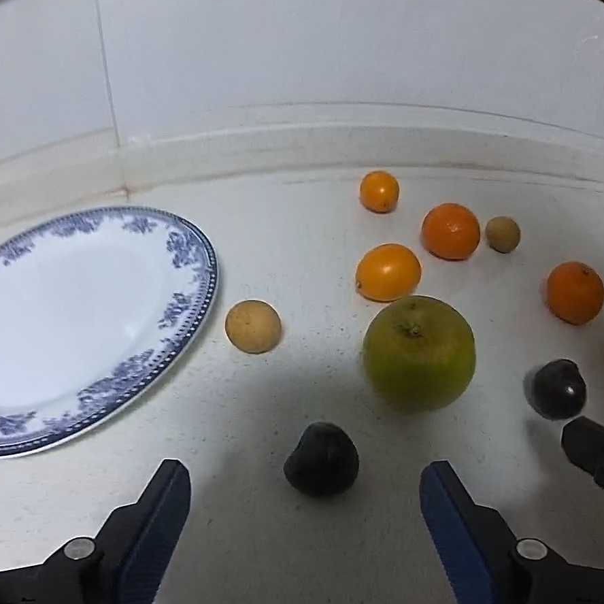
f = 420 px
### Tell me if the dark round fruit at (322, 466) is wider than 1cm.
Yes

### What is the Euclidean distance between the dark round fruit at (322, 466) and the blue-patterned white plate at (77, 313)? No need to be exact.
18cm

